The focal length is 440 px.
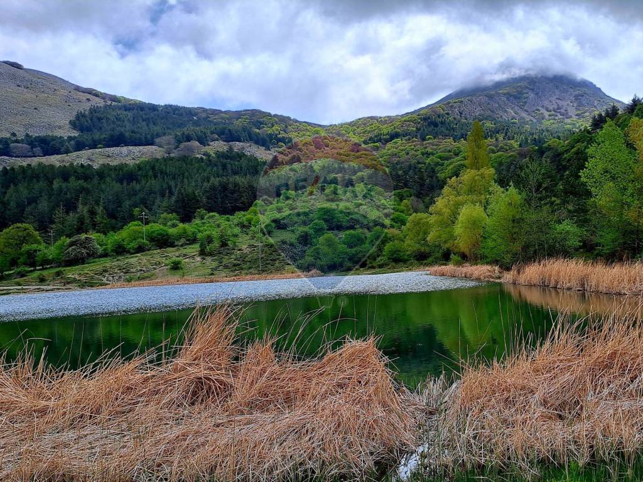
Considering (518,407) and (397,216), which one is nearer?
(518,407)

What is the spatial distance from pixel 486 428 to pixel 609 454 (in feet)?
3.53

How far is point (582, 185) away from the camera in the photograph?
39.4 metres

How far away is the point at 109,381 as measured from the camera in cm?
553

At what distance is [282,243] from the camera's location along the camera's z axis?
11055mm

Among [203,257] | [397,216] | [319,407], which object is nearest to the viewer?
[319,407]

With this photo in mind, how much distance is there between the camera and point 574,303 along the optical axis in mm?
17500

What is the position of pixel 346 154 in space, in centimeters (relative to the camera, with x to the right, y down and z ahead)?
(65, -229, 1159)

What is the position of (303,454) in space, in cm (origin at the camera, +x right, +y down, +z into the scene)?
(-17, 206, 425)

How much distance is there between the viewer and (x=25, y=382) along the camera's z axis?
245 inches

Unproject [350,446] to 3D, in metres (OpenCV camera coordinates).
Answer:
(0.29, 2.07, 4.43)

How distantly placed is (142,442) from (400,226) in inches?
1663

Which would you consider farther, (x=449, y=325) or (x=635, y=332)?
(x=449, y=325)

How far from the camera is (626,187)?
29594 millimetres

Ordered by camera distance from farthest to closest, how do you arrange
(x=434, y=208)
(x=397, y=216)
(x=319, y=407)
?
1. (x=434, y=208)
2. (x=397, y=216)
3. (x=319, y=407)

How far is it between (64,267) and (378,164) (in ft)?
247

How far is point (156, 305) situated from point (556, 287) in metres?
23.2

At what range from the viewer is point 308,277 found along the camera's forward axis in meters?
11.0

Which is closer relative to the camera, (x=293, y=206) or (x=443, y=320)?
(x=293, y=206)

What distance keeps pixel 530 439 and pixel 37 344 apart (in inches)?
625

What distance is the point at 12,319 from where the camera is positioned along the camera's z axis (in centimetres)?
2316

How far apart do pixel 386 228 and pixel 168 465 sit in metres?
9.64

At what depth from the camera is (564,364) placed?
5.75m
